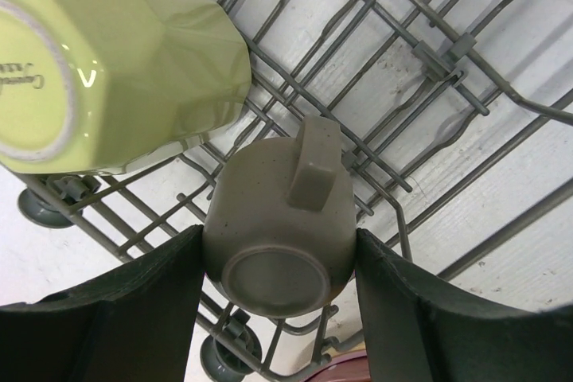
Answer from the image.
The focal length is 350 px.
Does a 10 centimeters opening suffice to grasp the grey cup across its width? Answer: yes
Find the distance between the yellow mug and the camera. Answer: about 10.5 centimeters
